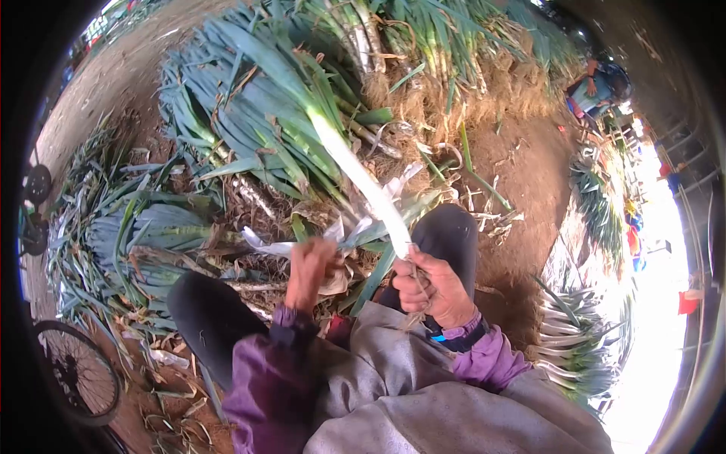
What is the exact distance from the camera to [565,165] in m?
1.328

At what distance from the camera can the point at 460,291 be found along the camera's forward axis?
31.3 cm

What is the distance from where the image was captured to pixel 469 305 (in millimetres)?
321

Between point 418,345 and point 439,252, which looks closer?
point 418,345

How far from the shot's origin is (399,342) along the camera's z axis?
0.356m

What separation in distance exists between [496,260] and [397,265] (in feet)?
2.439

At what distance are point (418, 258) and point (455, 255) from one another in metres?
0.141

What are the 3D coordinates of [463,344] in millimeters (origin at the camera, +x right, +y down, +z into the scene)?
(138, 169, 311)

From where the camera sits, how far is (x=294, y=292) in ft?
1.002

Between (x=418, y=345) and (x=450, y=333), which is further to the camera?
(x=418, y=345)

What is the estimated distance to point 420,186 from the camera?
65.4cm

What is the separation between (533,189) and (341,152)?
118.9cm

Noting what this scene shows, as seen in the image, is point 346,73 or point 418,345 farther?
point 346,73

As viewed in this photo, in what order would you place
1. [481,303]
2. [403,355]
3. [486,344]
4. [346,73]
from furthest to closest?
[481,303] → [346,73] → [403,355] → [486,344]

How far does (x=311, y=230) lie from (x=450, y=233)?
0.398 metres

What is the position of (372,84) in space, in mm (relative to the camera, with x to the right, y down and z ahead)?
(-3, -417, 550)

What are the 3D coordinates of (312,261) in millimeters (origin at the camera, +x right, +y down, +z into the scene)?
(-88, 39, 323)

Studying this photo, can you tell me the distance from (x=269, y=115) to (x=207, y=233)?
34.9 centimetres

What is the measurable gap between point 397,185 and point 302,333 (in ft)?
1.559

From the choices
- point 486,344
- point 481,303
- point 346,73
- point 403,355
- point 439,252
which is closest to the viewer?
point 486,344

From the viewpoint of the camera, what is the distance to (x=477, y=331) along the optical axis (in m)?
0.311

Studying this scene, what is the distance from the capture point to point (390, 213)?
340mm

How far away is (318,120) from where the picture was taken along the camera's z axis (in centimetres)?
37.2
